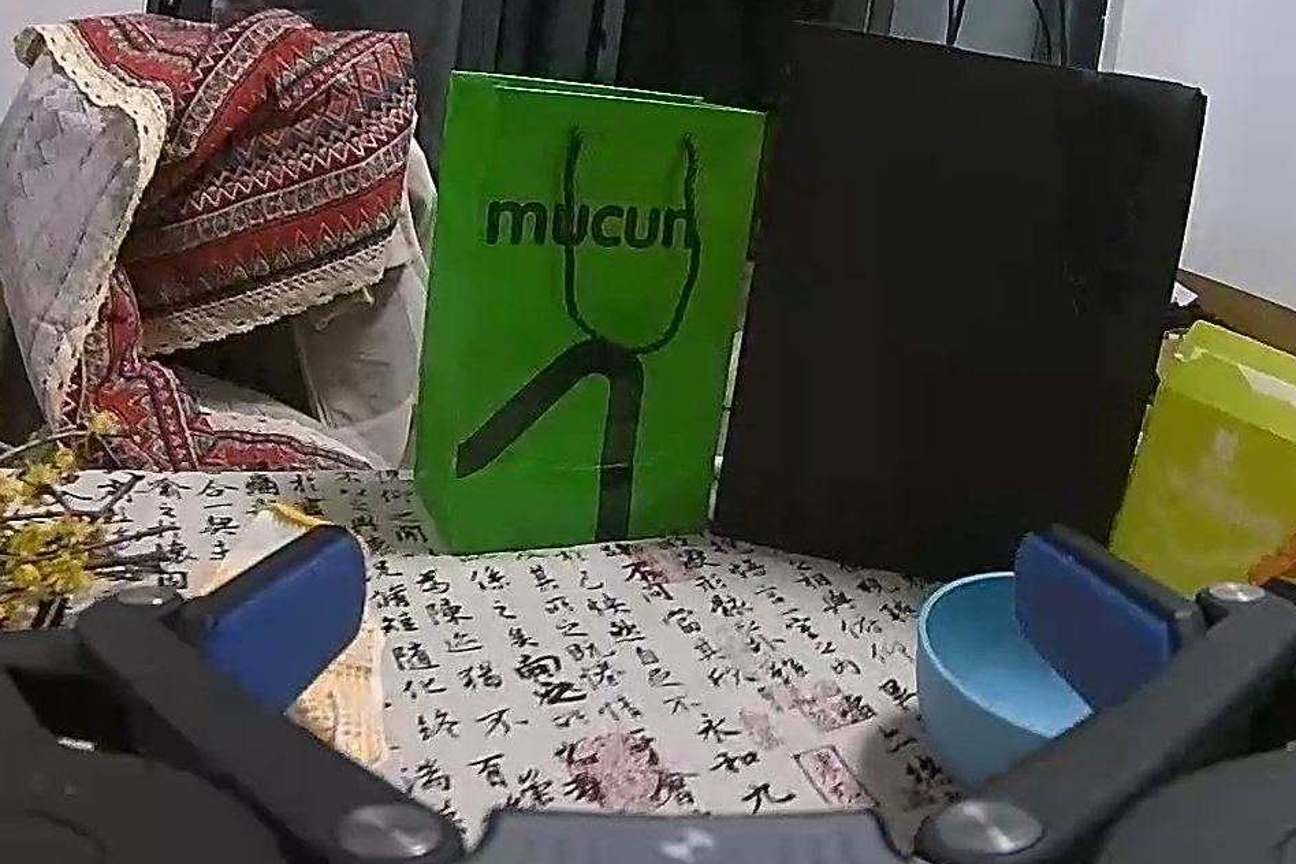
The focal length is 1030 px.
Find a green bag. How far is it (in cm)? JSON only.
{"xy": [591, 213], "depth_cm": 57.8}
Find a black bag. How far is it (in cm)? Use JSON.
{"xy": [971, 226], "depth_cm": 60.3}
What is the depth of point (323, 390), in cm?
122.1
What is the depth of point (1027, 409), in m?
0.614
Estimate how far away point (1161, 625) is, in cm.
10.4
